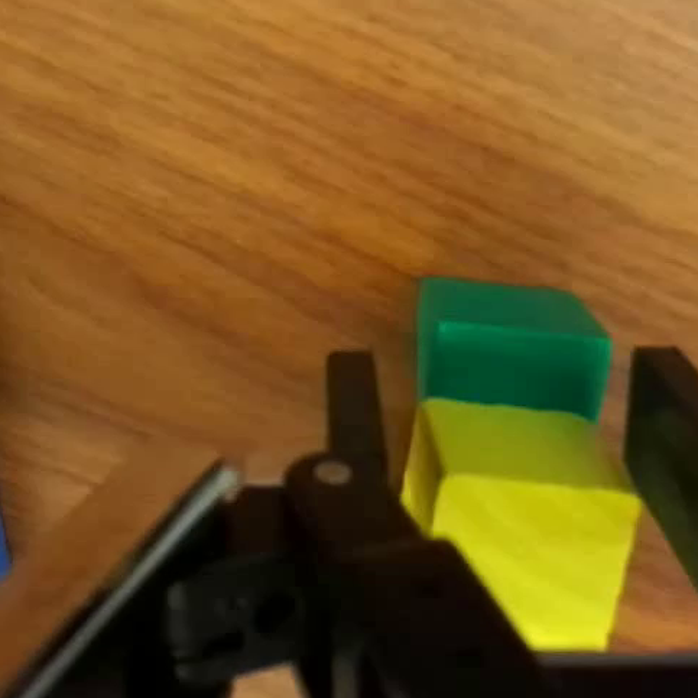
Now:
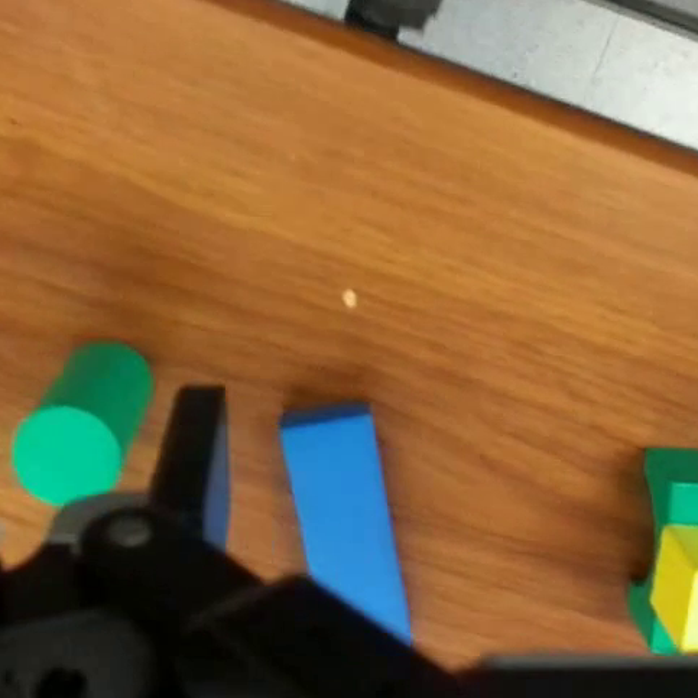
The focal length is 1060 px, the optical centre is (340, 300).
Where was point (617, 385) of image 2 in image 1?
[373, 160]
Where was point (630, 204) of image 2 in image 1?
out of view
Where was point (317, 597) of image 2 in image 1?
on the gripper
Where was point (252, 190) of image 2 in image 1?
out of view
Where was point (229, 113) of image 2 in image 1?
out of view
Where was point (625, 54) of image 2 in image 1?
out of view
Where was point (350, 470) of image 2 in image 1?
out of view
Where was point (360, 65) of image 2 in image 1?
out of view
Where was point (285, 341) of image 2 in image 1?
out of view
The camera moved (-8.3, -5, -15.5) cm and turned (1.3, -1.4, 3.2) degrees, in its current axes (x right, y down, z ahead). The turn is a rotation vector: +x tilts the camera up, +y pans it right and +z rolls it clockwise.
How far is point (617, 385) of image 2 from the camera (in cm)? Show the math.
In image 1: (373, 160)
Lens distortion: small
With the camera's turn undone = (373, 160) rotated by (-1.3, 1.4, -3.2) degrees = (392, 182)
Disparity in x = 392 - 617 = -225 px
Pixels from centre = 392 - 340 = 52 px
Depth = (focal length * move right - pixels from centre * move ahead) / disparity = (1060 * (-8.3) - 52 * (-15.5)) / (-225) = (-8798 - (-806)) / (-225) = -7992 / (-225) = 35.5 cm
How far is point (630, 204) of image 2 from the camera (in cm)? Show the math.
In image 1: out of view, so can't triangulate
Depth by eye: about 33.6 cm
